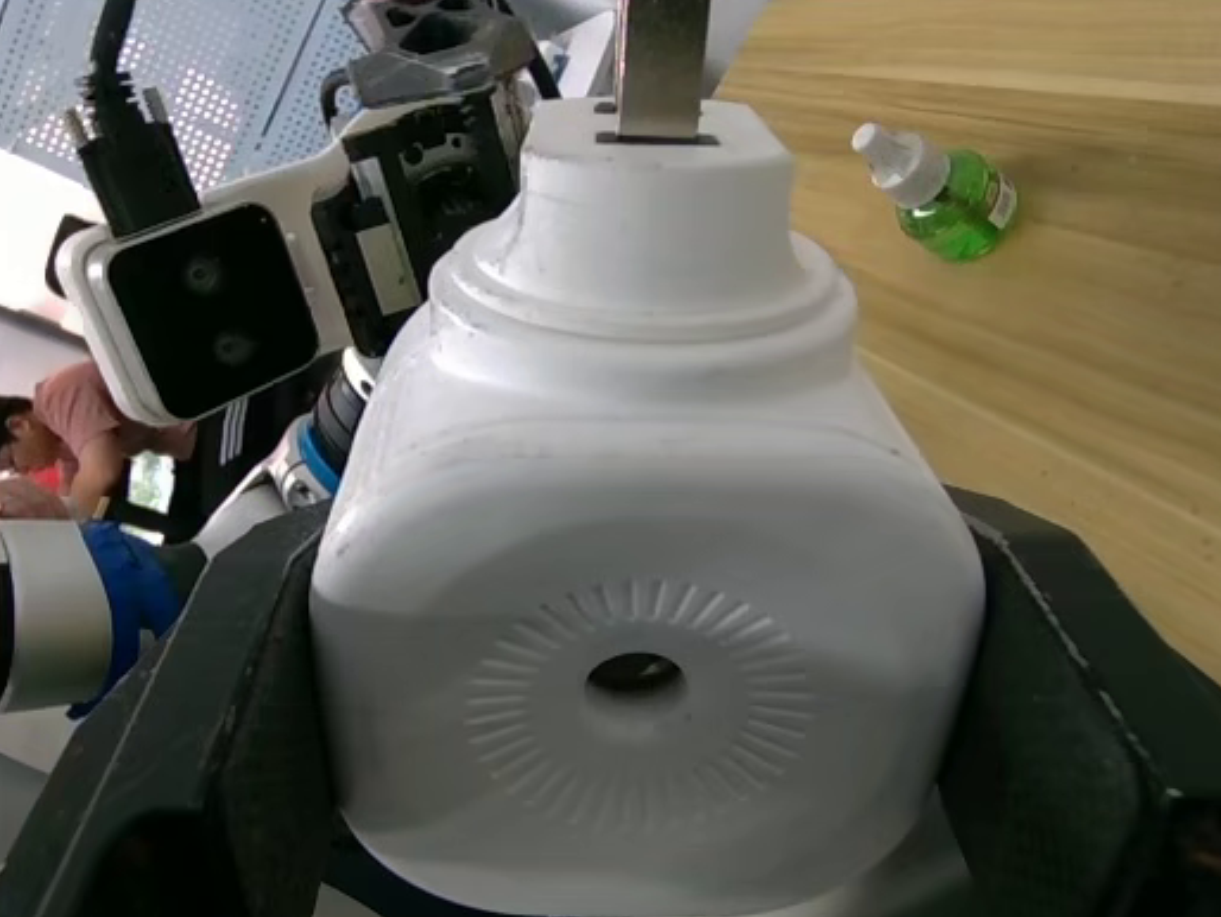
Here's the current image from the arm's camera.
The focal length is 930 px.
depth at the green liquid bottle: 390 mm.
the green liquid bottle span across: 36 mm.
